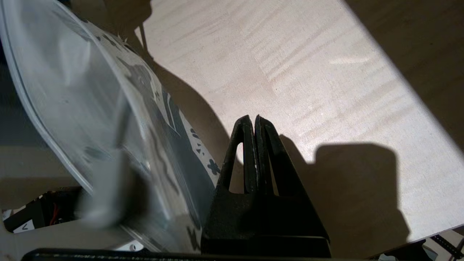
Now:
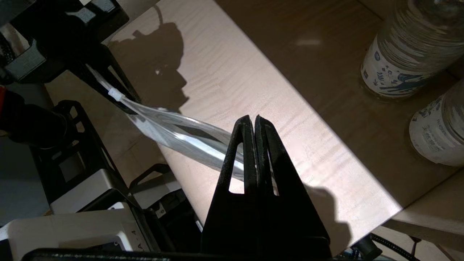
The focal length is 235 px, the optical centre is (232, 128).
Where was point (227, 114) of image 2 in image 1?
[218, 26]
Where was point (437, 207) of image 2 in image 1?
out of view
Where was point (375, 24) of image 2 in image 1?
out of view
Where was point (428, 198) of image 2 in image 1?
out of view
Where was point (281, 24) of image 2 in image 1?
out of view
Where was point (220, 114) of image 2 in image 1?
[208, 27]
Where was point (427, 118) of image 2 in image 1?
out of view
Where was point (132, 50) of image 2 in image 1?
out of view
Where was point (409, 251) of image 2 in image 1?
[456, 245]
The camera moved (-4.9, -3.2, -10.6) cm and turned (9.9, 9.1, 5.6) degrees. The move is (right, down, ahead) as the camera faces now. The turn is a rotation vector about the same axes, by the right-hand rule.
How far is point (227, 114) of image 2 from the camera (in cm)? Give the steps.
Same point in image 1: (218, 26)
Lens distortion: small
With the camera's turn undone = (218, 26) rotated by (-9.9, -9.1, -5.6) degrees = (174, 73)
Parallax in x = 174 - 227 = -53 px
Pixels from centre = 174 - 232 = -58 px
Depth = (focal length * move right - pixels from centre * move ahead) / parallax = (235 * (-4.9) - (-58) * (-10.6)) / (-53) = (-1151.5 - 614.8) / (-53) = -1766.3 / (-53) = 33.3 cm
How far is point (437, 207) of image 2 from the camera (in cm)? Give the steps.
Same point in image 1: out of view, so can't triangulate
Depth: about 20.3 cm
